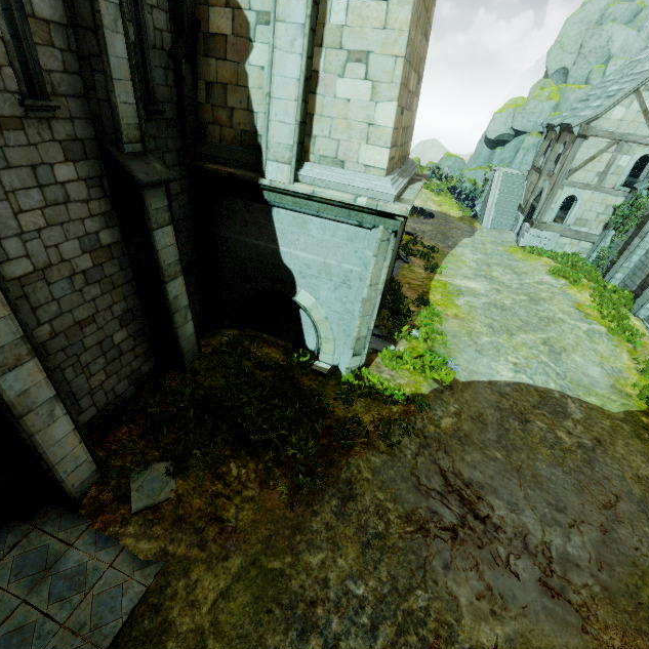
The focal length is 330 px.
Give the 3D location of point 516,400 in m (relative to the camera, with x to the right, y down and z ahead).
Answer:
(5.86, 2.31, 10.01)

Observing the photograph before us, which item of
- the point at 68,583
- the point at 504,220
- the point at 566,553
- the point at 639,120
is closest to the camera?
the point at 68,583

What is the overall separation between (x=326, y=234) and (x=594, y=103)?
24.8 metres

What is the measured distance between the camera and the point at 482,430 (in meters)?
9.01

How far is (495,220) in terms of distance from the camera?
1072 inches

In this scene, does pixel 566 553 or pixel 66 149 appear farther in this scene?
pixel 566 553

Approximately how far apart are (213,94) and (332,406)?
25.6ft

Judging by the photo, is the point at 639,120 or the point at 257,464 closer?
the point at 257,464

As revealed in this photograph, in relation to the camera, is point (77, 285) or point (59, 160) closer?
point (59, 160)

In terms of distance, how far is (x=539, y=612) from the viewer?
575 cm

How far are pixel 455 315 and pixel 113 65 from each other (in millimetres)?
12415

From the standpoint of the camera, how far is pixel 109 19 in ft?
16.2

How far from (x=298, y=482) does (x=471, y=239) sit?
72.9 ft

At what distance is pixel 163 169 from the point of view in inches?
248

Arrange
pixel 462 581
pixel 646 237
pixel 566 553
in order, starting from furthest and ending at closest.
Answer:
pixel 646 237 → pixel 566 553 → pixel 462 581

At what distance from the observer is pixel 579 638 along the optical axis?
18.1ft

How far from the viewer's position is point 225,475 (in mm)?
6745

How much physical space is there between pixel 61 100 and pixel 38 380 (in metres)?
4.30

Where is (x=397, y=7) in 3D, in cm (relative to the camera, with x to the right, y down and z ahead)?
(127, -553, 571)

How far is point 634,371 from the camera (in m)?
12.4

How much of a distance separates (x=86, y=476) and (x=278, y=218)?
6609mm

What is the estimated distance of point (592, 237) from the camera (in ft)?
70.7

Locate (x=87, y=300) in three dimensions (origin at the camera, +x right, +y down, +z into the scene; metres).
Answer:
(-4.50, -0.45, 6.24)
